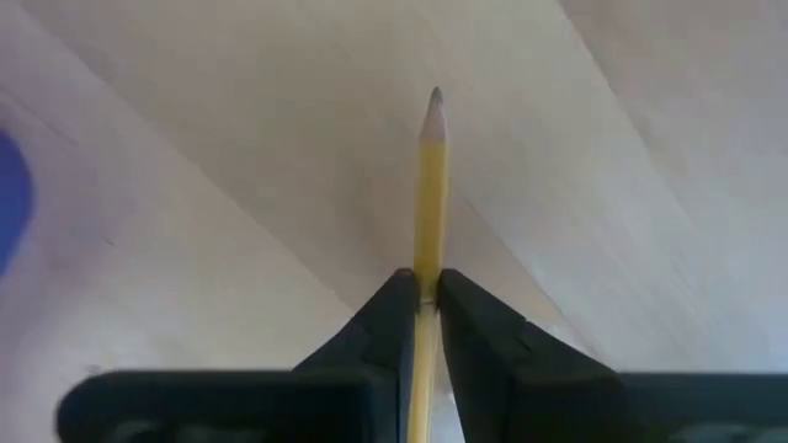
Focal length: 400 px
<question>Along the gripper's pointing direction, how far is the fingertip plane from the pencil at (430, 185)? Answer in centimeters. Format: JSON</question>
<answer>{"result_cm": 0.7}</answer>
